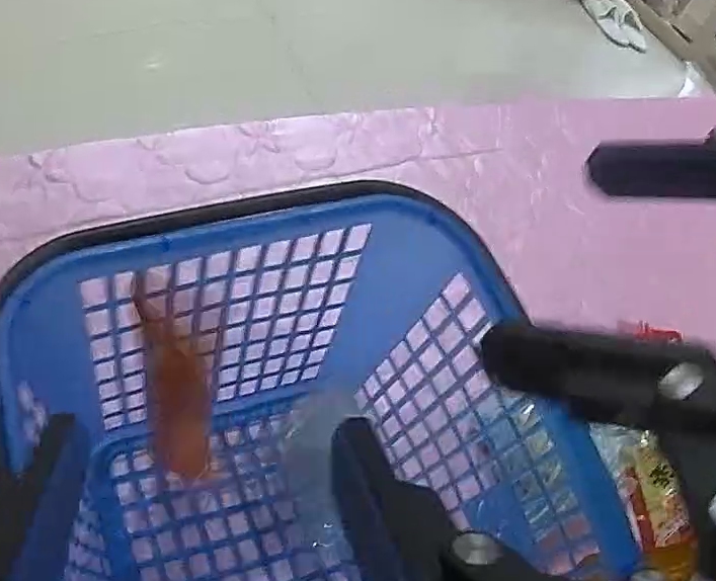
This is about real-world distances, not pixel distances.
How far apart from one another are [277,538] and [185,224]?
0.500 feet

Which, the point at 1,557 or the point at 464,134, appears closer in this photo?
the point at 1,557

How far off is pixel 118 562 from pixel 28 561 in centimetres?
19.2

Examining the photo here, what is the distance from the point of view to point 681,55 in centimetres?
179.8

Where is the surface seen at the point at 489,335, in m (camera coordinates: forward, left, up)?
(0.127, -0.028, -0.009)

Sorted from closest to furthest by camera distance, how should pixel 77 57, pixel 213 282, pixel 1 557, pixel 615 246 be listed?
1. pixel 1 557
2. pixel 213 282
3. pixel 615 246
4. pixel 77 57

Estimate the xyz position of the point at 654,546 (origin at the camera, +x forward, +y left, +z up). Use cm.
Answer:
(29.4, -17.0, -13.7)

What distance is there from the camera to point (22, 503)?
80 millimetres

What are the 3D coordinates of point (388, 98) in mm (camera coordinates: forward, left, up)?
(1194, -70, 376)

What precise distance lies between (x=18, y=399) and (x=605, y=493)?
0.581 ft

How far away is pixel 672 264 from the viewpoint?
47.0 centimetres

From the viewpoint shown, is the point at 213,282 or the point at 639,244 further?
the point at 639,244

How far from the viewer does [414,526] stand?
8.8 centimetres

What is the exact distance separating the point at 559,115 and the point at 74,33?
97.7 centimetres

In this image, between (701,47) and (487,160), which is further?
(701,47)

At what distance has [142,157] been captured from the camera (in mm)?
371

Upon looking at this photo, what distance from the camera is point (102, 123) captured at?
3.160 ft

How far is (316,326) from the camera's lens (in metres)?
0.266

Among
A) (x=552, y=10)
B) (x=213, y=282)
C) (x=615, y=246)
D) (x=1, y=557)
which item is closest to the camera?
(x=1, y=557)

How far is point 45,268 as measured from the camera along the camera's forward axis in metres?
0.169

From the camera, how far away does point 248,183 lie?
384mm

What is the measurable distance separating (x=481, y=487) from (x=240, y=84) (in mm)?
1023

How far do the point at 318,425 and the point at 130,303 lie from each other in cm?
12.8
